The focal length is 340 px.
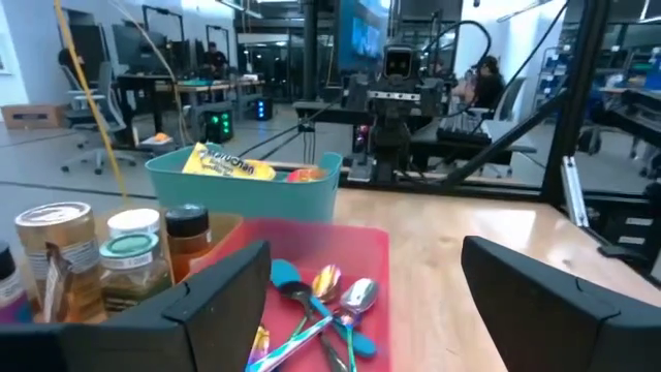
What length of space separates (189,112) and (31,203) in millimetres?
2256

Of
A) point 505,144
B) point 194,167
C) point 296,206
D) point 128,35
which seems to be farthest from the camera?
point 128,35

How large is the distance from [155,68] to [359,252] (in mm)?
4582

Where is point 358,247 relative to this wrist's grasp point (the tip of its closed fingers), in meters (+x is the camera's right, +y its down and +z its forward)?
(0.022, 0.054, 0.314)

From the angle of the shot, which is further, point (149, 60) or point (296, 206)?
point (149, 60)

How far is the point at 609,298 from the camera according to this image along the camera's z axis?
64 millimetres

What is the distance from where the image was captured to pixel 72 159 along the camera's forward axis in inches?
144.84

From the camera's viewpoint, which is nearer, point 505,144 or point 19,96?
point 505,144

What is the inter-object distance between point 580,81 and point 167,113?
4663 millimetres

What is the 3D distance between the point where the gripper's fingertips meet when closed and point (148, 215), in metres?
0.30

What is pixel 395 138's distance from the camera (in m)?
0.71

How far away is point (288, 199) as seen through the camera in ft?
1.39

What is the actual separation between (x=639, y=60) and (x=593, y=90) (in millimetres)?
4666

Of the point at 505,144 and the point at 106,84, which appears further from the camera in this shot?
the point at 106,84

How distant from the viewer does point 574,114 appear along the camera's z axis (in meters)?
0.65

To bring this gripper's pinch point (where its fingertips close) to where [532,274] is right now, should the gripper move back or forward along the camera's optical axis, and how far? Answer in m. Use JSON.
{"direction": "back", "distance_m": 0.034}

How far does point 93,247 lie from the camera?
33.2 centimetres

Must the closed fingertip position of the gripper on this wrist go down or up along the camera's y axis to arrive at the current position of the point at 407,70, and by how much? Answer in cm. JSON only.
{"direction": "up", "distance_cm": 22.1}

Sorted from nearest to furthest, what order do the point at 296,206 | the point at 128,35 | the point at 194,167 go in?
the point at 296,206 → the point at 194,167 → the point at 128,35

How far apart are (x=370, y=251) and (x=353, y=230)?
0.03 meters

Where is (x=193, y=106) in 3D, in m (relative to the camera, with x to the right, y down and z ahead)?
(-1.858, -1.097, 4.432)

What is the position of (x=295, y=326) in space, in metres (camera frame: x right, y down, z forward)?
(-0.039, 0.140, 0.343)

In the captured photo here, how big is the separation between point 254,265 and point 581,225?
2.317 ft

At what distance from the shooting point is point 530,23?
383.1 cm

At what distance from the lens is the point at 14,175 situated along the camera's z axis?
10.317ft

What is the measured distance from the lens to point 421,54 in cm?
58.5

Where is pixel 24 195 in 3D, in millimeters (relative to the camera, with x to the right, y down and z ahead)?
(-2513, 52, 2691)
